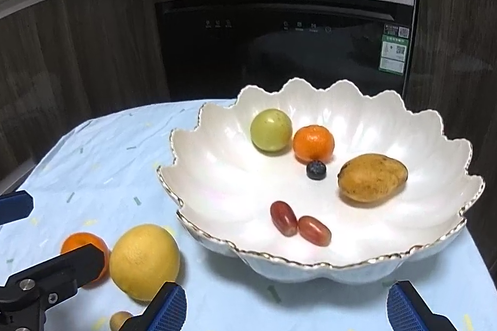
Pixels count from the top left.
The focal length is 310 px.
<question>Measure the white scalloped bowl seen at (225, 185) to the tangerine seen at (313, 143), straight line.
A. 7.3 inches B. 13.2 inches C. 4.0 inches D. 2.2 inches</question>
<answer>C</answer>
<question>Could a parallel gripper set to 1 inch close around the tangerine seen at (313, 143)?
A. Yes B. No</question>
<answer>B</answer>
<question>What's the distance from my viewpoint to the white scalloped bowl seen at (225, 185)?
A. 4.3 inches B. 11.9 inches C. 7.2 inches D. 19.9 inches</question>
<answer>B</answer>
